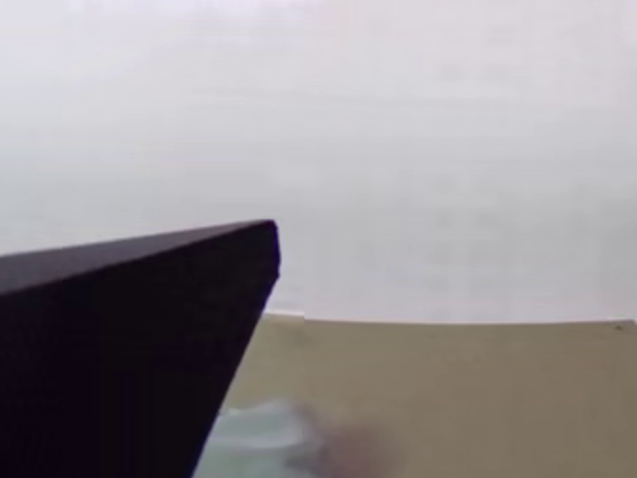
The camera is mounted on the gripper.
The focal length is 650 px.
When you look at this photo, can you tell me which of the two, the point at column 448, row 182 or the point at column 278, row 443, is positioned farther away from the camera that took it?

The point at column 448, row 182.

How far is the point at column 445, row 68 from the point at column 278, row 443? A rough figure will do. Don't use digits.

Thirty-seven centimetres.

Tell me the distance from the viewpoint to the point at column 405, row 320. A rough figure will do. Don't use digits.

Sixty-three centimetres.

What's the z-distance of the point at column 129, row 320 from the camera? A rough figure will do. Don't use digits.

Eight centimetres.

